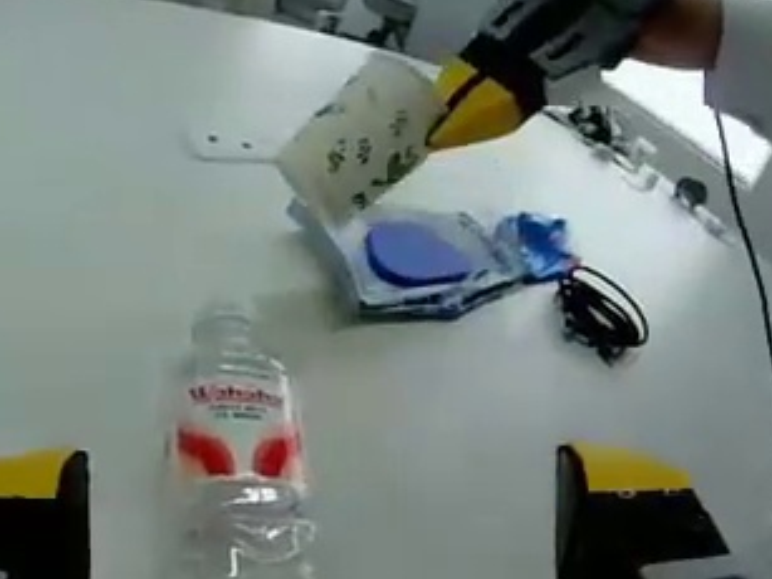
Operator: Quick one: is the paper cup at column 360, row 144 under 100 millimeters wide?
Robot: yes
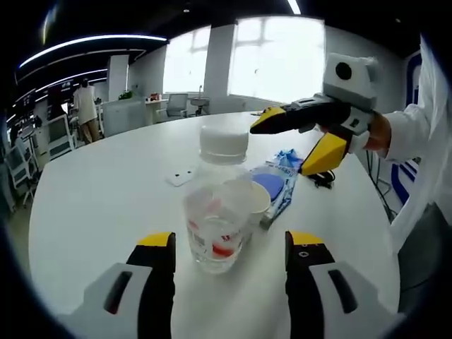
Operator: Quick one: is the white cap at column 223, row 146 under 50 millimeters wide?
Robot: yes
